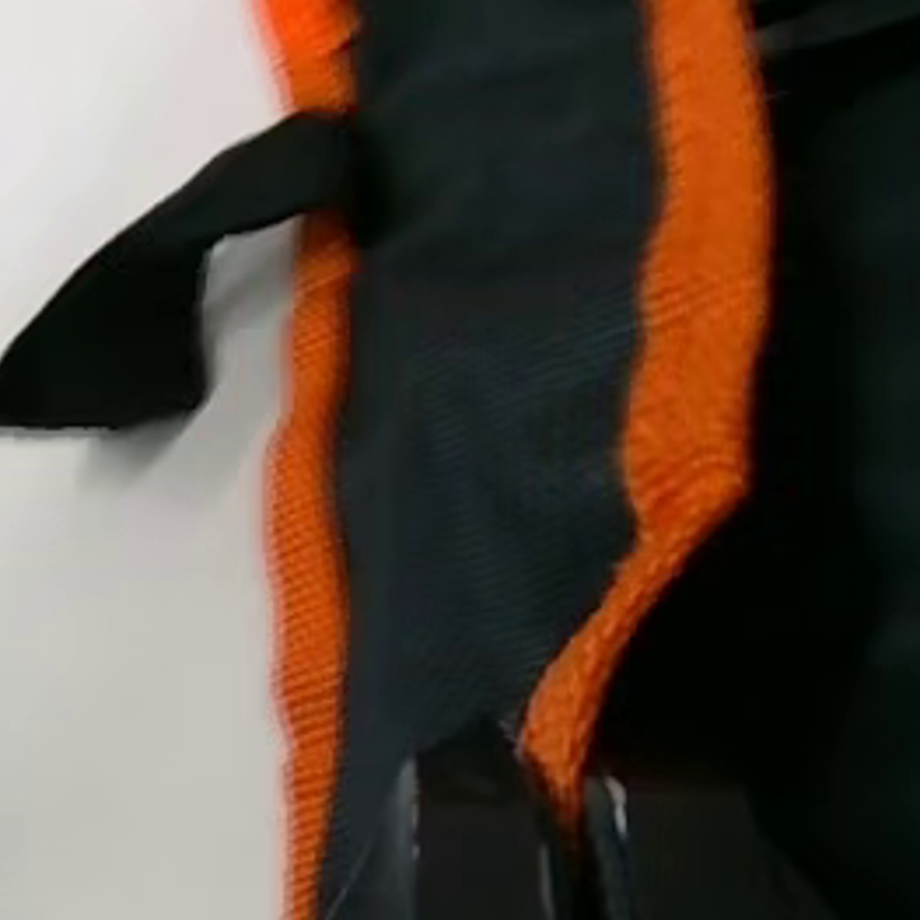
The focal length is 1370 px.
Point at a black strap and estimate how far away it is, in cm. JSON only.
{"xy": [106, 358], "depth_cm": 17.3}
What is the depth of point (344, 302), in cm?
16.3
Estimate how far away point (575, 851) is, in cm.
7.8
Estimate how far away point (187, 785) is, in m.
0.144
